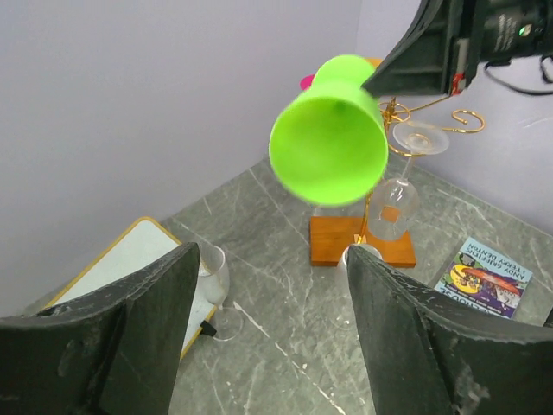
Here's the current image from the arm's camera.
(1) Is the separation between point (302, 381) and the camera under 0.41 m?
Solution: No.
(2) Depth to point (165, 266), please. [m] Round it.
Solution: The depth is 0.11 m.
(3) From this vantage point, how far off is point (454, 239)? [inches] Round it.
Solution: The camera is 29 in from point (454, 239).
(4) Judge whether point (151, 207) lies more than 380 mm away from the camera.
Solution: Yes.
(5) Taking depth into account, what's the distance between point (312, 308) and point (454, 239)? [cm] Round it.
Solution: Looks like 36 cm.
